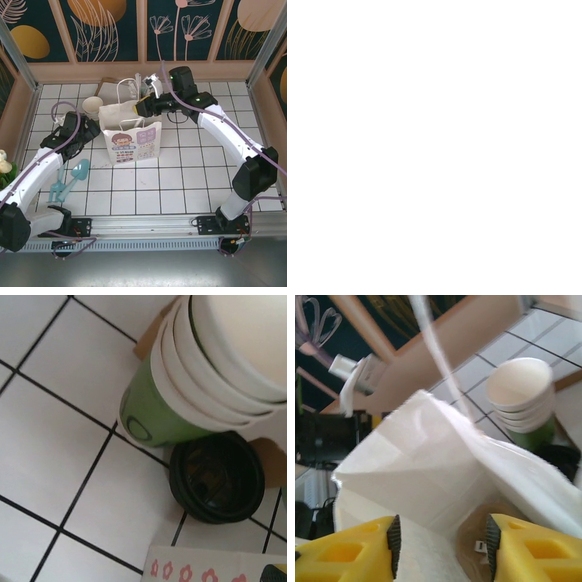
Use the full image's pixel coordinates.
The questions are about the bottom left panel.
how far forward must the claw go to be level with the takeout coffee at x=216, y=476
180 mm or so.
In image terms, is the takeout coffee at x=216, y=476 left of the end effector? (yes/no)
no
